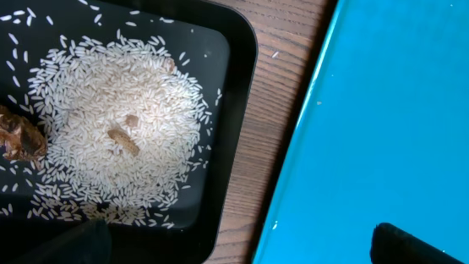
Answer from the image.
The gripper should point straight at the black tray at column 213, row 33. How far must it move in each in-plane direction in cm? Just the number. Positive means right and up. Answer: (-2.0, 5.1)
The gripper must shift which way to line up with the teal tray at column 397, row 161, left or right? Answer: right
Tool tip moves 40 cm along its heading. Still short of the teal tray at column 397, row 161 afterwards? True or false? Answer: False.
how far till the fingertips are even with the black tray at column 213, row 33
(Unit: cm) Just the number. Answer: 14.3
